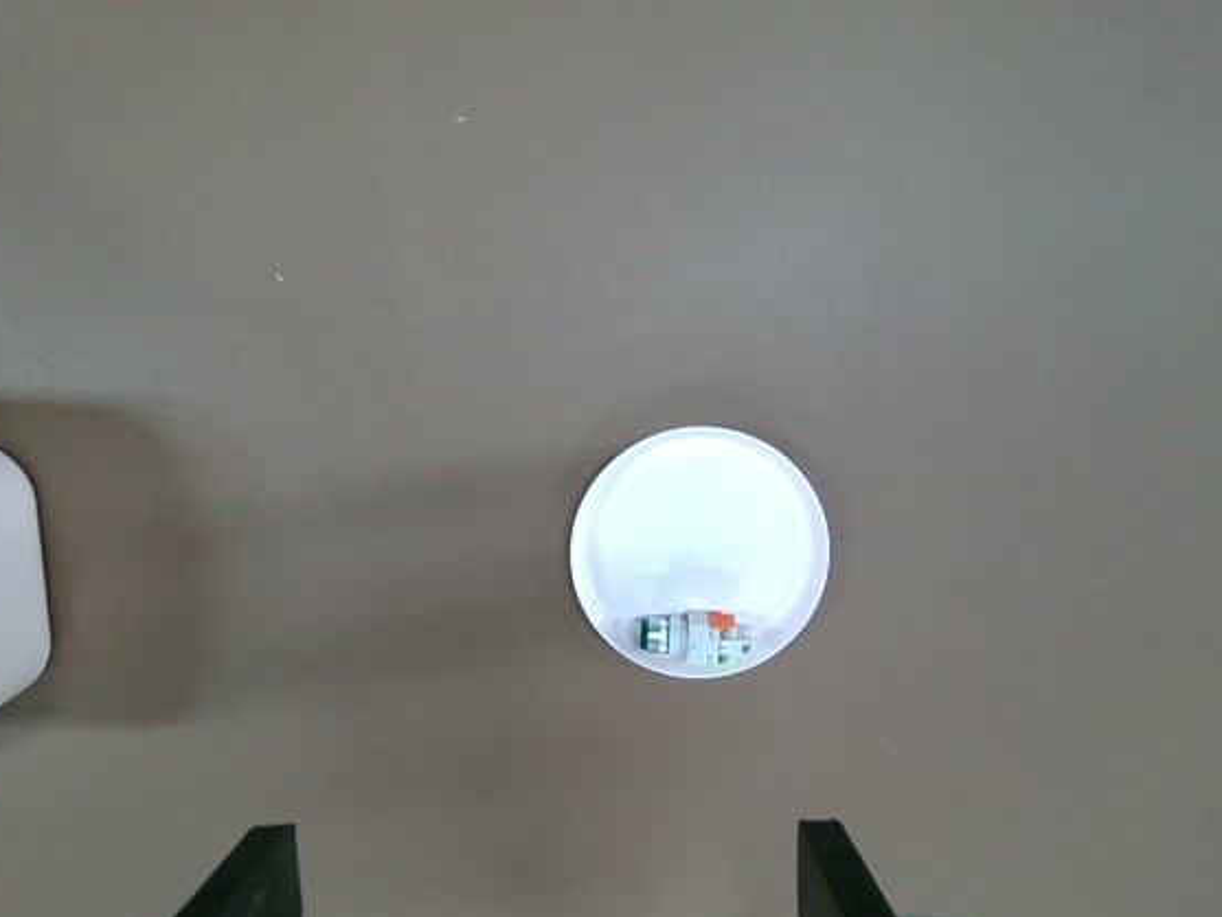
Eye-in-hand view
1. Before the grasp: does the plate seen at column 698, row 521 fit within a 8 centimetres grip aperture? Return a boolean.
False
